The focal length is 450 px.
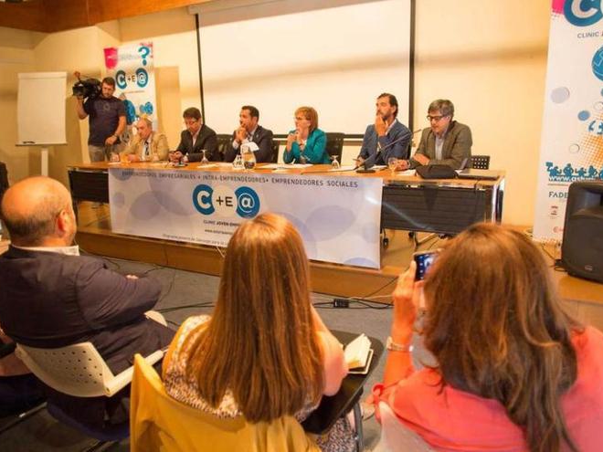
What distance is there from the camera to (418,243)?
3.72 meters

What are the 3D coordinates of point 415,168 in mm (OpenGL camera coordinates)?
(809, 408, -3195)

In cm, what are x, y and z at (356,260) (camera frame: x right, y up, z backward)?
(36, -23, -296)

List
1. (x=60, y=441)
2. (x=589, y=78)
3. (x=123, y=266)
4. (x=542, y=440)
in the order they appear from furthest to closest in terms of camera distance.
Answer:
(x=123, y=266) > (x=589, y=78) > (x=60, y=441) > (x=542, y=440)

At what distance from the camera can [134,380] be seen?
3.36 ft

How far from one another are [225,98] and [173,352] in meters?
4.91

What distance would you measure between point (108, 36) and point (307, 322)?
6.26m

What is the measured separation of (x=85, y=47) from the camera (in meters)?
6.06

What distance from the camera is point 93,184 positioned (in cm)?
417

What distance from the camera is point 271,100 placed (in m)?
5.18

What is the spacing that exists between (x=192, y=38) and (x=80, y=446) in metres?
4.93

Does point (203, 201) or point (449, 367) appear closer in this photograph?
point (449, 367)

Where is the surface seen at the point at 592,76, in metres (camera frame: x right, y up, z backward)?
(2.03, 1.05, -3.11)

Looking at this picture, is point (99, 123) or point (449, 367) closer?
point (449, 367)

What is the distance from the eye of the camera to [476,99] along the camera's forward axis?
4120 millimetres

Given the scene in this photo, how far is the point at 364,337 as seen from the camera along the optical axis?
4.37 feet

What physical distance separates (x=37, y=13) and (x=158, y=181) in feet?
14.6

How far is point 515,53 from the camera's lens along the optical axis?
12.7 ft

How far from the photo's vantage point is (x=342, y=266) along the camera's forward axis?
3.08m

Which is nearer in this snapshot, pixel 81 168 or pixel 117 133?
pixel 81 168

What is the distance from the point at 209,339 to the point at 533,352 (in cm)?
61

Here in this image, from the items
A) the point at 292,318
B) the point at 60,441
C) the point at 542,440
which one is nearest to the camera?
the point at 542,440

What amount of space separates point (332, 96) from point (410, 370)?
408cm
